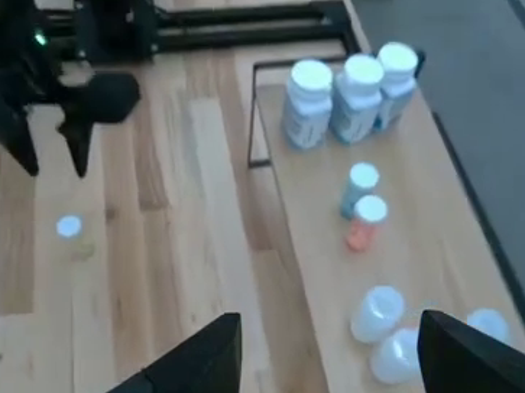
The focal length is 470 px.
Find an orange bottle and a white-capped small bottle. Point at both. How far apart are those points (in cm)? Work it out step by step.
Orange bottle: pixel (370, 213), depth: about 41.1 cm
White-capped small bottle: pixel (308, 88), depth: about 43.8 cm
Difference in the image plane: about 13.0 cm
Depth difference = 43.8 - 41.1 = 2.7 cm
Distance = sqrt(difference in the image plane^2 + depth difference^2) = sqrt(13.0^2 + 2.7^2) = 13.3 cm
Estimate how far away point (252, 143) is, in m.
0.622
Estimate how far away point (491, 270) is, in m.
0.461
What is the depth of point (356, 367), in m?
0.407
